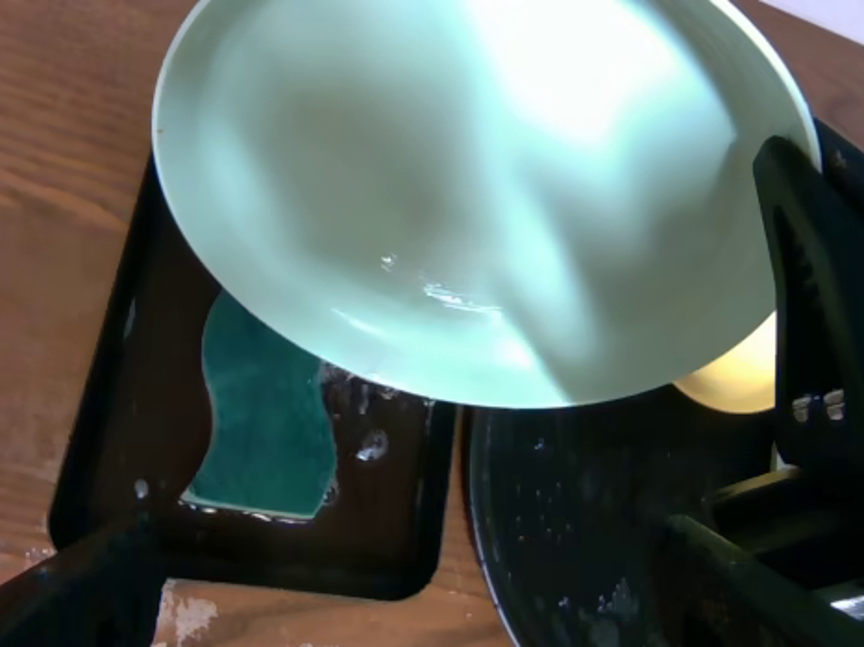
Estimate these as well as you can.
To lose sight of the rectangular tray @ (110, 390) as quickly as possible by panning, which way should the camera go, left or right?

Right.

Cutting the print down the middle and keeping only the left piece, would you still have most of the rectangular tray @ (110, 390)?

Yes.

